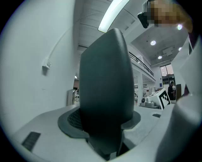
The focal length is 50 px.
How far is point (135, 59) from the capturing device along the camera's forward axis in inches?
103.00

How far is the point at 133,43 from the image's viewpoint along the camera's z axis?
2.576 m

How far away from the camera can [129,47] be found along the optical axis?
2784mm

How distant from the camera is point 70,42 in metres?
0.735

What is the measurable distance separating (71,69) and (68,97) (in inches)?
33.47

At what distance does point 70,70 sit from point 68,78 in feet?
0.727

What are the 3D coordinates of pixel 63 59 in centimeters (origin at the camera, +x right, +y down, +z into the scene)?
(-70.4, -38.4, 71.0)

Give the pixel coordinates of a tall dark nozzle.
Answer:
[105, 82]

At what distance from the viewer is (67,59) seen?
2.805 ft

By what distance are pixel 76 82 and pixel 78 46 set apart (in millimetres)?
4335

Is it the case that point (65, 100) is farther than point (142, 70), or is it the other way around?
point (142, 70)

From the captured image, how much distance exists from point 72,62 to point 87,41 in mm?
788

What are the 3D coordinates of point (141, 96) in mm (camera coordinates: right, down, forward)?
(2210, 847, 2072)

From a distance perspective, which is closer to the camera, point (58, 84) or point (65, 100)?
point (58, 84)

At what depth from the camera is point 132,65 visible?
2.053m

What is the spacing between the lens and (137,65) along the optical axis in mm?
2086

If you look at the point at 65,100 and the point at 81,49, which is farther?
the point at 81,49

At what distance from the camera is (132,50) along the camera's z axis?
300.5cm
